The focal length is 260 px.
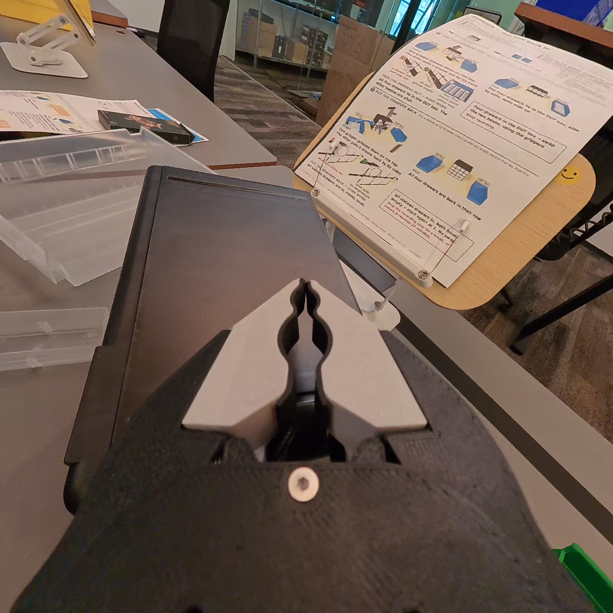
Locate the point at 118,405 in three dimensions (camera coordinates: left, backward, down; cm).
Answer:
(8.4, -11.4, 4.4)

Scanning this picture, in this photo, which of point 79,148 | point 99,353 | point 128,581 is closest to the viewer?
point 128,581

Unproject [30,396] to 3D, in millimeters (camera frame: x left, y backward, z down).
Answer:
(302, -281, 98)

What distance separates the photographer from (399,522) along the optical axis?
0.04 meters

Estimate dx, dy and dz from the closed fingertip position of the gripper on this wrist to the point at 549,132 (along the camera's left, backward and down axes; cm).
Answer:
(-29.9, -16.4, -19.8)

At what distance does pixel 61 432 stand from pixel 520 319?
7.891 feet

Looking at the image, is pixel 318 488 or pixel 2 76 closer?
pixel 318 488

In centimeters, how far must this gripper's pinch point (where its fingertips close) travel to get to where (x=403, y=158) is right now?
31.4

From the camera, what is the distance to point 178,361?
0.13 metres

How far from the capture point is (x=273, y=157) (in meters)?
0.81

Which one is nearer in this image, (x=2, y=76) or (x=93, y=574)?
(x=93, y=574)

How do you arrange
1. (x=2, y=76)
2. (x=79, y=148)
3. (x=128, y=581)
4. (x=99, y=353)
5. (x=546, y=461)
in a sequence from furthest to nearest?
(x=2, y=76) → (x=79, y=148) → (x=546, y=461) → (x=99, y=353) → (x=128, y=581)

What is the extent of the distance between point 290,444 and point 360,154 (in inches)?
15.52

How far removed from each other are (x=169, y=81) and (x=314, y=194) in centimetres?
104.0

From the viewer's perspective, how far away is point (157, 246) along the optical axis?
6.97 inches

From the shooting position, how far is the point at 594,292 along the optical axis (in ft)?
4.65

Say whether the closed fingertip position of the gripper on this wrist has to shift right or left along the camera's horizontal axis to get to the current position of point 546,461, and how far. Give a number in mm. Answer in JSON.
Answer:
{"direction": "right", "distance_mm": 380}

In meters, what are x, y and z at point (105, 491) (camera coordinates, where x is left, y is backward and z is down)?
(0.040, -0.051, 0.037)

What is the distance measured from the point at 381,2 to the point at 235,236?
6.44 m

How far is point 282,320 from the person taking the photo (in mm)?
100

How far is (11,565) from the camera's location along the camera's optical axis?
21.0cm

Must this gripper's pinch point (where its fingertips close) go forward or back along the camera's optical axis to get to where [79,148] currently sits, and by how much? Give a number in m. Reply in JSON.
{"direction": "forward", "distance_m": 0.284}

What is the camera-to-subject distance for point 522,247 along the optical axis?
310 mm

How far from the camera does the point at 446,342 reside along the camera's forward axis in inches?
20.17

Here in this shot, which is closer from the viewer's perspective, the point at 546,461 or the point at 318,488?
the point at 318,488

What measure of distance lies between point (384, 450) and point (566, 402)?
2.09 meters

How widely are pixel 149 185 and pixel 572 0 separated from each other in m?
1.70
